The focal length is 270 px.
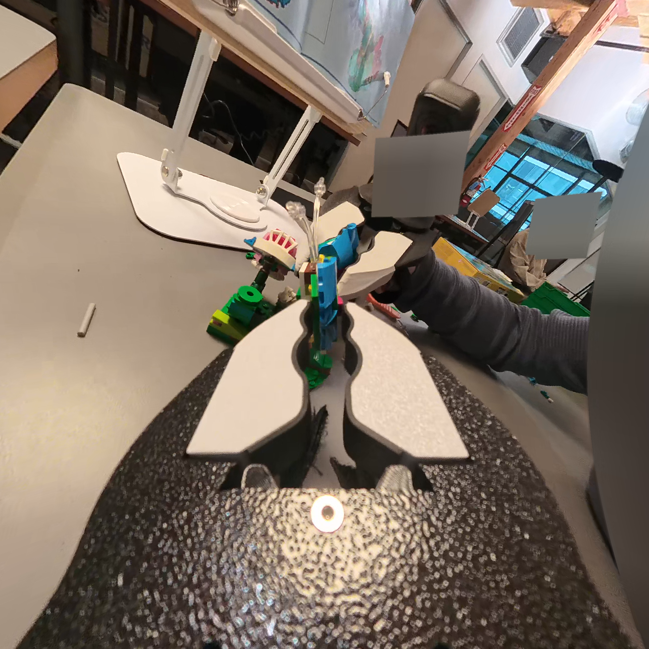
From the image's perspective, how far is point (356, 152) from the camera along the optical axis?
3992 mm

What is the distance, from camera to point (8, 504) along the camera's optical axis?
0.311ft

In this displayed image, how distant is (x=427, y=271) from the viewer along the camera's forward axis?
30.4cm

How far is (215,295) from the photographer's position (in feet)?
0.739

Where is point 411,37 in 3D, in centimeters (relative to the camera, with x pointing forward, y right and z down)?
(326.0, 104.6, -344.2)

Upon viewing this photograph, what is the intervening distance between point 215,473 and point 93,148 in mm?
383

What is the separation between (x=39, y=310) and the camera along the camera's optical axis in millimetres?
146

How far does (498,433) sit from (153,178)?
0.379 metres

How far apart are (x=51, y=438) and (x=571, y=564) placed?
168mm

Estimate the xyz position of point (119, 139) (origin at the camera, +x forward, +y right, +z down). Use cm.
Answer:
(33.2, -25.0, -22.6)

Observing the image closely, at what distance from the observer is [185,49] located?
115.1 cm

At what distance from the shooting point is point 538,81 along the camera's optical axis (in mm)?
2957

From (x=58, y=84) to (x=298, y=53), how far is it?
378mm

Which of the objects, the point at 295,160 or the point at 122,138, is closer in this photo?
the point at 122,138

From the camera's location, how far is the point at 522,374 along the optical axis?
0.397 m

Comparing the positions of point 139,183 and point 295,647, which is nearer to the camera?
point 295,647

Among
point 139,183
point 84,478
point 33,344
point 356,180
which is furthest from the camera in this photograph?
point 356,180

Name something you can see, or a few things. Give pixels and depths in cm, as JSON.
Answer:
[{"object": "grey desk", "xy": [70, 386], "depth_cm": 12.8}]
